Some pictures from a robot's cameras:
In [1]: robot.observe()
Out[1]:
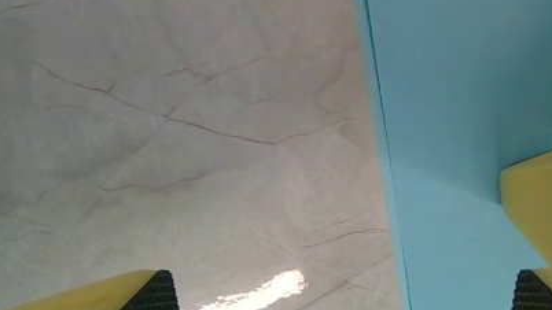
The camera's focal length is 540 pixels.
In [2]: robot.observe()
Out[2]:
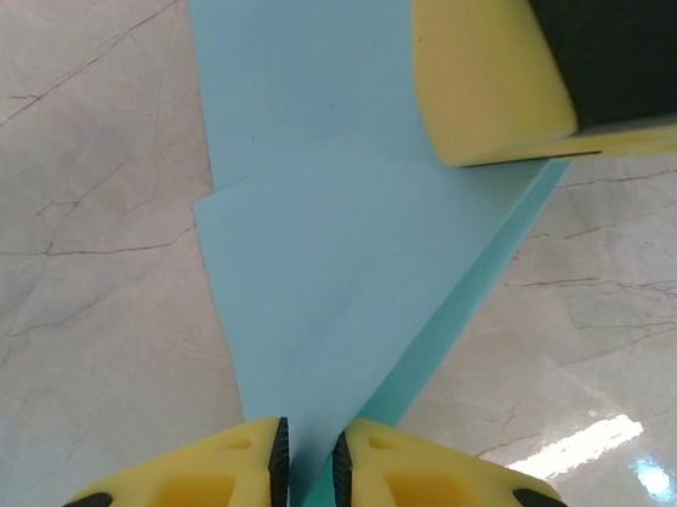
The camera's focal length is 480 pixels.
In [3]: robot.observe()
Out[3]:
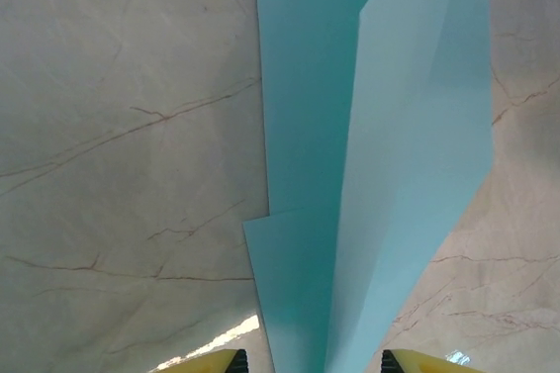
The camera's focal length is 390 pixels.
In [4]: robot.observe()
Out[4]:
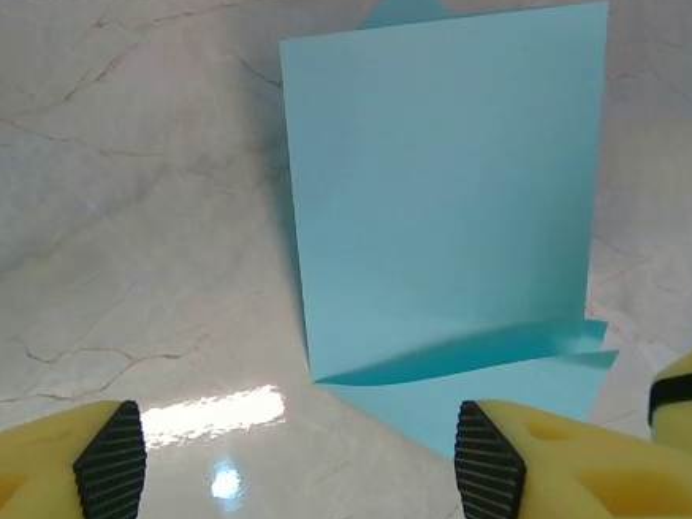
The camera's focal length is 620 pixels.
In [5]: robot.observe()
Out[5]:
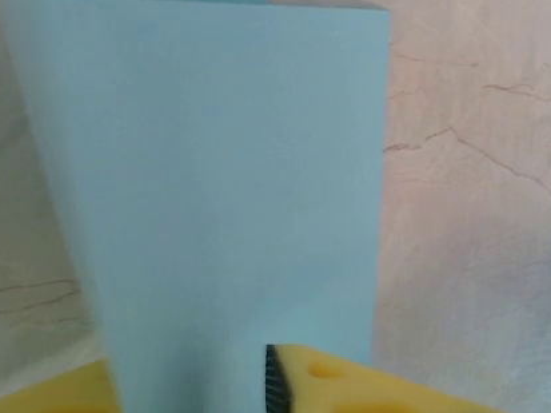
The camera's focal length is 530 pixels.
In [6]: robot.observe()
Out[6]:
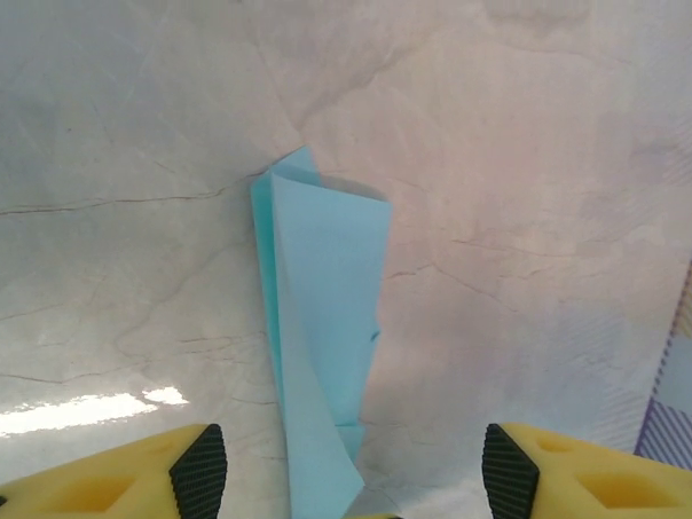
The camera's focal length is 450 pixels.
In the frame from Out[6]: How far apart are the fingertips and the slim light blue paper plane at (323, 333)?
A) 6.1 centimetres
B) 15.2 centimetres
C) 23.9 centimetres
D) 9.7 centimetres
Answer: D
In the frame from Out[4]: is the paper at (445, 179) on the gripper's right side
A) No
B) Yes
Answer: B
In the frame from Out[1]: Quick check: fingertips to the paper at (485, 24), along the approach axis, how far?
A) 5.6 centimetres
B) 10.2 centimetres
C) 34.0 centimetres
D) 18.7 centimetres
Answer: B
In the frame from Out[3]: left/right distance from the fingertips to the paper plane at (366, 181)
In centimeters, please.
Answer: right by 1.7 centimetres
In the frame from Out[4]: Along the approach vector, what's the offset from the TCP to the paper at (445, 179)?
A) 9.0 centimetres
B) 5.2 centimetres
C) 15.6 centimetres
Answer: A
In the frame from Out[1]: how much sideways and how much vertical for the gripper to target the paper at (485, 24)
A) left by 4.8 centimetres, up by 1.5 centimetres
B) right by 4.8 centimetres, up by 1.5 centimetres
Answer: B
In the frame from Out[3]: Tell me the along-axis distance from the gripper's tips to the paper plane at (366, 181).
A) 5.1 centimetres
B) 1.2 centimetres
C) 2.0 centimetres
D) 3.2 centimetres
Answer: A
